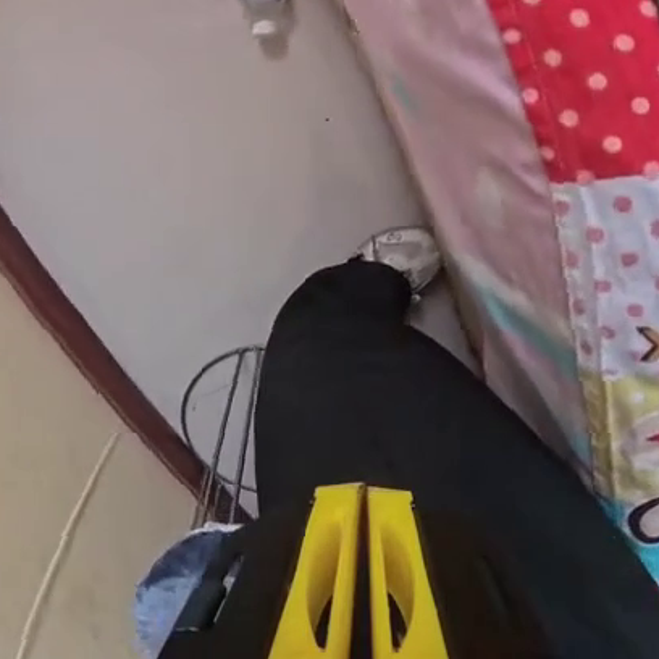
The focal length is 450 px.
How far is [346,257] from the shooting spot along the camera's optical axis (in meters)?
0.904

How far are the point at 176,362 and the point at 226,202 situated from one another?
37.4 cm

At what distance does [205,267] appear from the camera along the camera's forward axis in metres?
0.932

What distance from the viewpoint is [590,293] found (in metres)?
0.257

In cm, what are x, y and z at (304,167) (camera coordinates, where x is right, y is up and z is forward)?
(-4.7, 30.4, 84.8)

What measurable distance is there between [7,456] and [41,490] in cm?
8.4

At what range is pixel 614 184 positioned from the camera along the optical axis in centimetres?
21.5

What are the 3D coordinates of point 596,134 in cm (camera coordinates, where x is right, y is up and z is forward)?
(13.0, 11.1, 20.8)

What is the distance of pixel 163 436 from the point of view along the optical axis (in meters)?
1.046

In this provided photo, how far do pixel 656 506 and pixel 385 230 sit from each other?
0.679 metres

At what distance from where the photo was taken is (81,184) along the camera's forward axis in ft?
2.864

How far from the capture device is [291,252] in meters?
0.909

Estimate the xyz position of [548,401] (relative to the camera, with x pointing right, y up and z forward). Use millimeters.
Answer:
(204, -57, 393)

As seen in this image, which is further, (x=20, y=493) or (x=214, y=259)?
(x=214, y=259)

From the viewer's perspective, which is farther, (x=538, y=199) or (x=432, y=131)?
(x=432, y=131)

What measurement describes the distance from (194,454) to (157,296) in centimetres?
42.0

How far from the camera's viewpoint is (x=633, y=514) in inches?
11.99

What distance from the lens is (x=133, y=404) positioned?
1004 mm

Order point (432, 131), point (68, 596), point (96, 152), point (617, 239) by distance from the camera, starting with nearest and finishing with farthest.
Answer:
point (617, 239)
point (432, 131)
point (68, 596)
point (96, 152)

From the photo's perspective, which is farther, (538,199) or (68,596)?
(68,596)

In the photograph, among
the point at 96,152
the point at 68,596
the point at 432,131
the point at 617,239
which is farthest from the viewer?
the point at 96,152

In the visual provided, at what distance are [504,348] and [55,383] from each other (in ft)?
2.706

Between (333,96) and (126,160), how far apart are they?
1.312 feet
